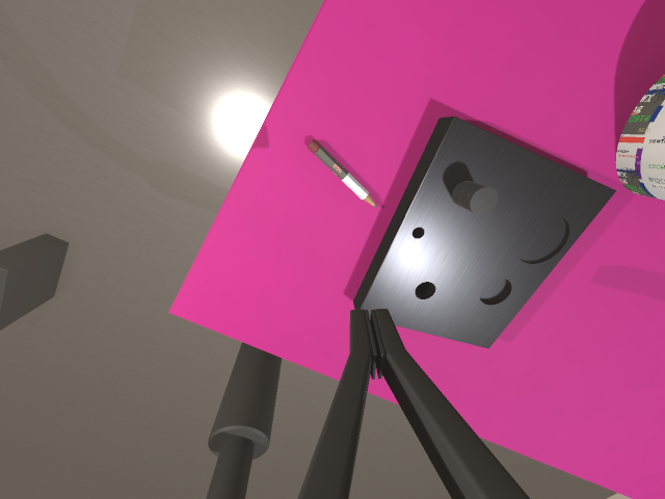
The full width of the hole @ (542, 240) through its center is 0.053 meters.
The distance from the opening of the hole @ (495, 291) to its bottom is 0.008 meters.
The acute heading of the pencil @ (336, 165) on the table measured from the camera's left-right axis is 43 deg.
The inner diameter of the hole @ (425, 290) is 0.022 meters.
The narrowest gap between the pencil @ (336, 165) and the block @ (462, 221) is 0.020 meters.
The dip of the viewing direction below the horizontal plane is 65 deg.
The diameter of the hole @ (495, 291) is 0.035 meters.
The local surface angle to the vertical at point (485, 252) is 90 deg.
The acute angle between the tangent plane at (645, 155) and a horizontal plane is 88 deg.
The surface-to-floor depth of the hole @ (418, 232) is 0.010 meters.
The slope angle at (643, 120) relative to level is 88 deg.
